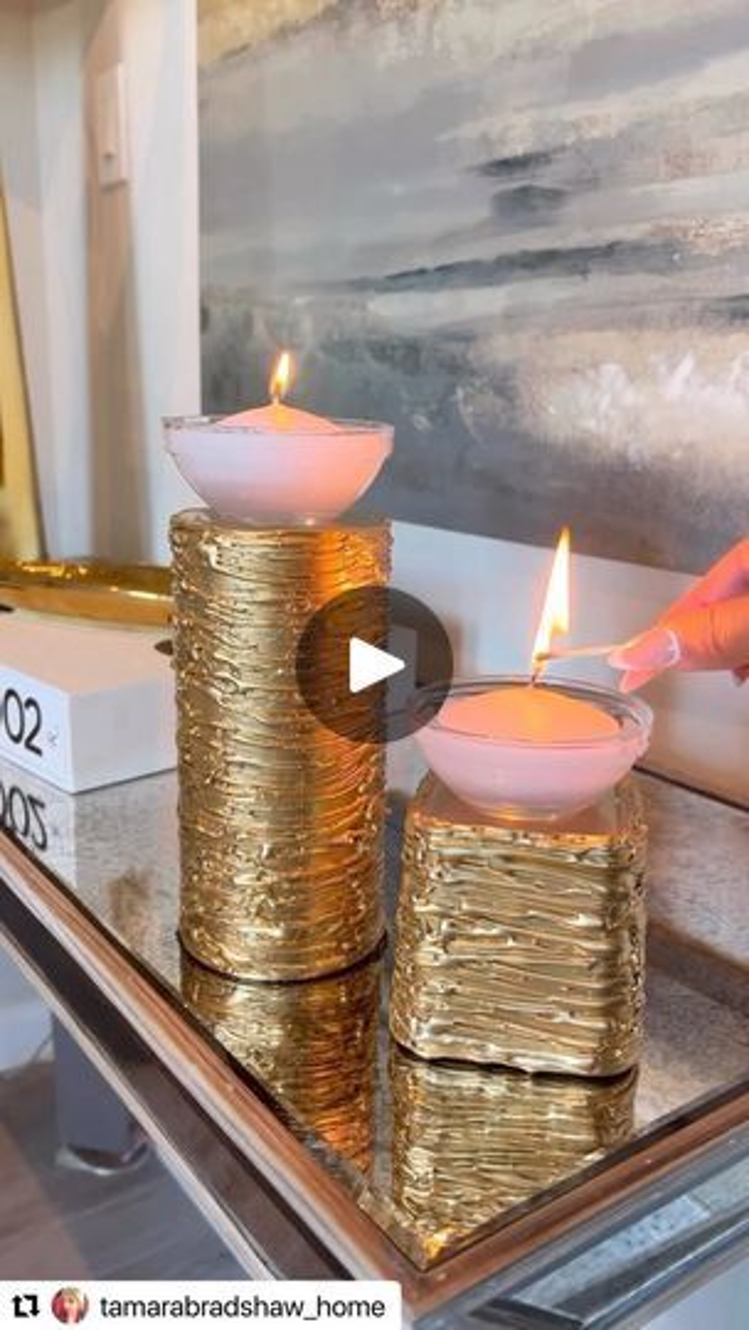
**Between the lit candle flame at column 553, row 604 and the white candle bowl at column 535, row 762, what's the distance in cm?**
~9.8 cm

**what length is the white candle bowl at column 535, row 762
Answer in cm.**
~9.0 cm

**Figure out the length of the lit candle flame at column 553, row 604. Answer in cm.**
~6.7 cm

